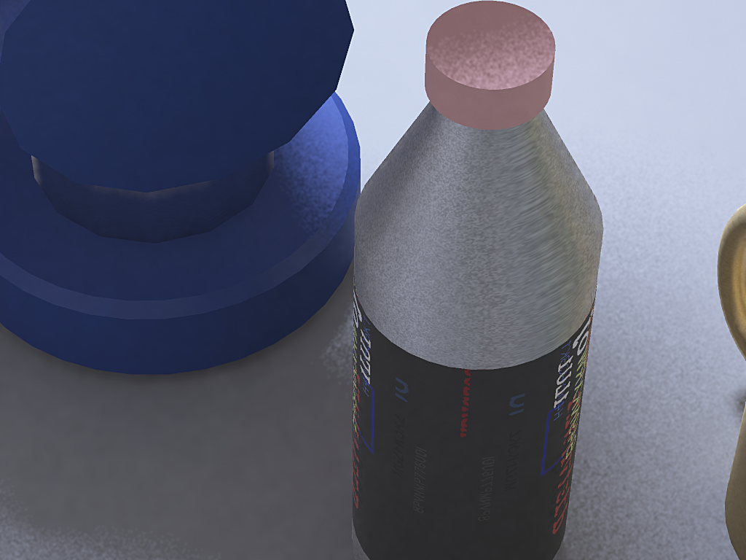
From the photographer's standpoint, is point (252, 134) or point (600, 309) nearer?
point (252, 134)

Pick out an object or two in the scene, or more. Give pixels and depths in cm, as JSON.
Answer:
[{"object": "bottle", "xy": [473, 307], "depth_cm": 55.6}]

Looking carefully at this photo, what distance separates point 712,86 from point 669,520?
0.620 feet

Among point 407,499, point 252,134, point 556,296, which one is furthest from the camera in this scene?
point 252,134

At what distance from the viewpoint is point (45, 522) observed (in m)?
0.687

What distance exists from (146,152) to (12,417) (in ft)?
0.349

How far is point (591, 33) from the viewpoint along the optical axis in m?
0.829

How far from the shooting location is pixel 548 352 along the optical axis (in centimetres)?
57.6

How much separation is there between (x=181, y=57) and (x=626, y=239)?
0.194 m

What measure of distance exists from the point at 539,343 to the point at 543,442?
44 mm

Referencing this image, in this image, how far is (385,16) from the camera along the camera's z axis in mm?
834

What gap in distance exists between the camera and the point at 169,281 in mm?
703

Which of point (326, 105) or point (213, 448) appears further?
point (326, 105)

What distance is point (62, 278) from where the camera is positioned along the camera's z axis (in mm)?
704

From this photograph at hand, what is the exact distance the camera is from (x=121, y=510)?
0.690 m

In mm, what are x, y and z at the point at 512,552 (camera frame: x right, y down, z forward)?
(39, 76, 638)

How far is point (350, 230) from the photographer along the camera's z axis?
2.419 feet

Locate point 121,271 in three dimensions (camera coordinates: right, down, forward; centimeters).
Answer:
(-7.7, -0.3, 70.6)
